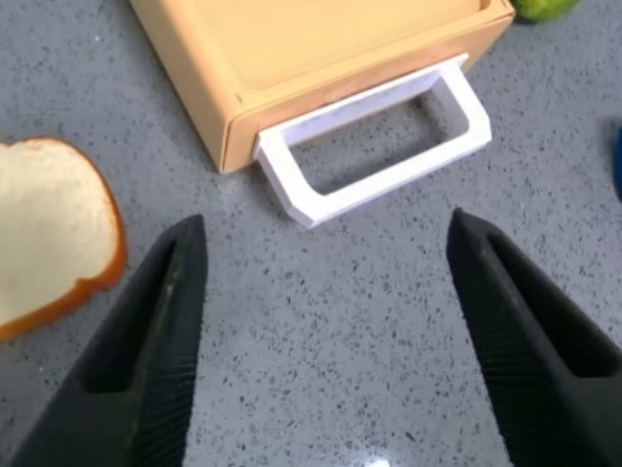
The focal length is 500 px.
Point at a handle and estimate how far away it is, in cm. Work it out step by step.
Location: (312, 206)
Opposite edges: (357, 94), (393, 190)
Size in the image = √((393 − 357)² + (190 − 94)²) = 103 px
Physical size ≈ 6.0 cm
Depth = focal length × physical size / size in the image = 500 × 6.0 / 103 = 29.1 cm
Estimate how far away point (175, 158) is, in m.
0.315
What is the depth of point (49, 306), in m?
0.263
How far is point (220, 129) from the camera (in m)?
0.259
